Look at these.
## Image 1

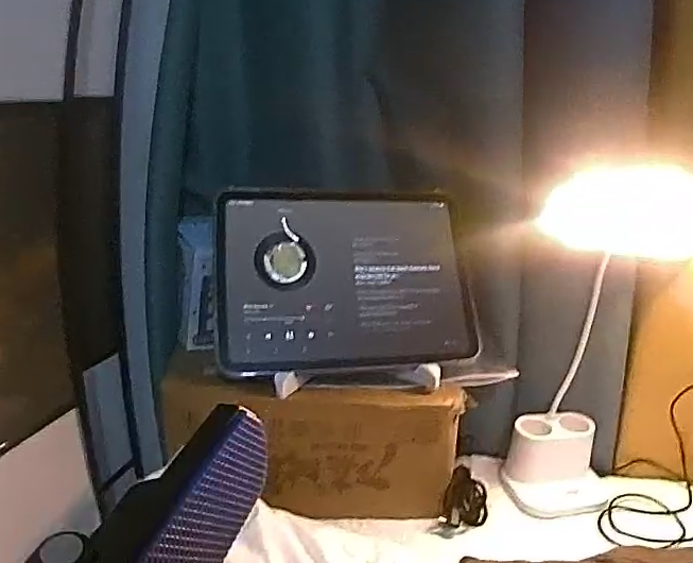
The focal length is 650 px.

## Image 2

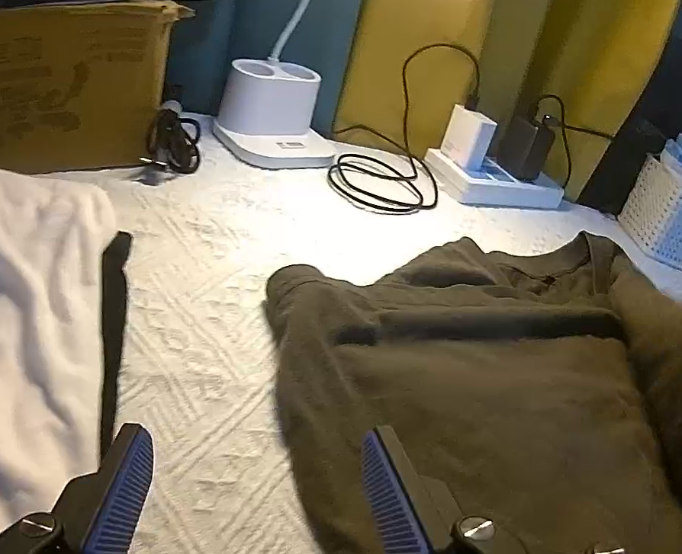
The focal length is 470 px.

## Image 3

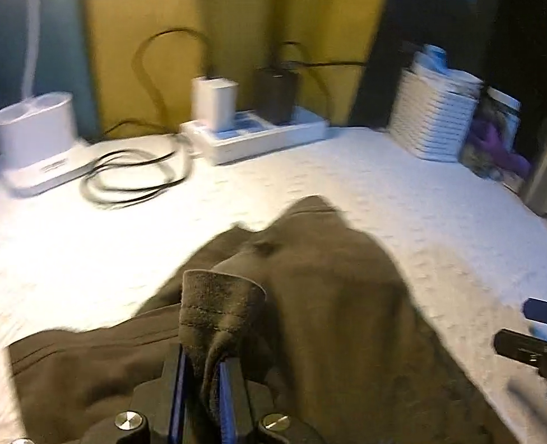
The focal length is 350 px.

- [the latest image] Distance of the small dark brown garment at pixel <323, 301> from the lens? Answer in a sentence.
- Looking through the camera, the small dark brown garment at pixel <323, 301> is about 190 mm away.
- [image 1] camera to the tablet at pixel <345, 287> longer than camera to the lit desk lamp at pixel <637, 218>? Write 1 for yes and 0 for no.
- 1
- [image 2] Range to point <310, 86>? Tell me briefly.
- The scene depth at point <310, 86> is 421 mm.
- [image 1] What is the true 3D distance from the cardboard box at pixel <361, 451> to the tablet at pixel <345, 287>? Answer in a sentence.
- The cardboard box at pixel <361, 451> and the tablet at pixel <345, 287> sit about 155 mm from each other.
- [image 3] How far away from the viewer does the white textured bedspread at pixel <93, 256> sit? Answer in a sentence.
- The range from the camera to the white textured bedspread at pixel <93, 256> is 243 mm.
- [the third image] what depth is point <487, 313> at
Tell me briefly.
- The distance from the camera to point <487, 313> is 275 mm.
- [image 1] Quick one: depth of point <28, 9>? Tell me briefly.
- From the lens, point <28, 9> is about 417 mm away.
